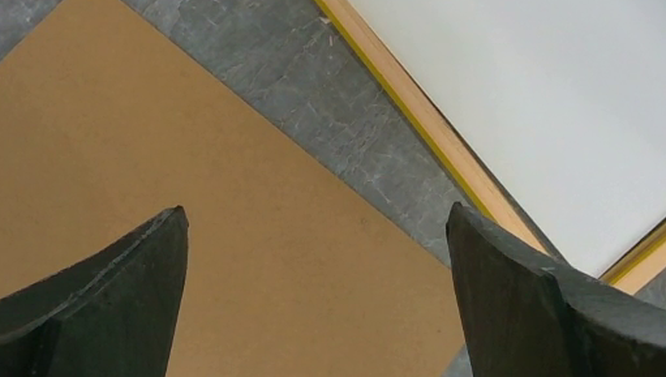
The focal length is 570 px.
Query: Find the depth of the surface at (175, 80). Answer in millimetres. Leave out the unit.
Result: 430
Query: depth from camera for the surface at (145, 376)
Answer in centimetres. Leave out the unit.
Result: 11.5
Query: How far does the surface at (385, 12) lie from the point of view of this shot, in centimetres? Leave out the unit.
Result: 43.9
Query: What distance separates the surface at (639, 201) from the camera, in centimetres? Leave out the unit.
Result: 44.0
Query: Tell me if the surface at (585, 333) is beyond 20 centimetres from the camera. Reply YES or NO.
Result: NO
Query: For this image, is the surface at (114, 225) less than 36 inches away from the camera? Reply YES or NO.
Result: YES
